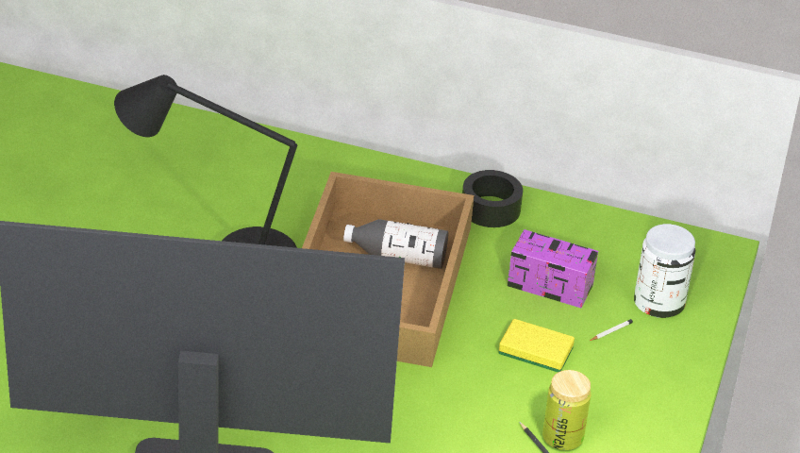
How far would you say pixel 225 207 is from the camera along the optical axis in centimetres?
363.9

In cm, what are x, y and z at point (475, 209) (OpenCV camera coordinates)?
(13.4, -3.0, 362.7)

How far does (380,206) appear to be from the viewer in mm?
3626

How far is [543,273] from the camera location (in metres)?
3.464

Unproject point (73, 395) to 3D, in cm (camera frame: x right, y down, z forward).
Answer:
(-48.4, 25.1, 299.6)

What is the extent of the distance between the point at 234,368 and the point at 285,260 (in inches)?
8.75

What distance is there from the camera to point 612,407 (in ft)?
10.794

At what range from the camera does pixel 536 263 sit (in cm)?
345.8

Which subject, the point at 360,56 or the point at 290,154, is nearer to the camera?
the point at 290,154

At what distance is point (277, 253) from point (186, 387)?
27.6 cm

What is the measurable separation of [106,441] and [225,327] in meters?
0.392

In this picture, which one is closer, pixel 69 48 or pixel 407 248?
pixel 407 248

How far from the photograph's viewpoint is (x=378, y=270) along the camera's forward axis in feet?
9.197

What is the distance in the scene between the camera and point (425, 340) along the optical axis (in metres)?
3.305

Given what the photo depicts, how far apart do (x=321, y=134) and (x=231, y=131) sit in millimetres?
211

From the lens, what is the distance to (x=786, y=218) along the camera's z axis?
483.4 cm

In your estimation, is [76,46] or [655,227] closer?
[655,227]
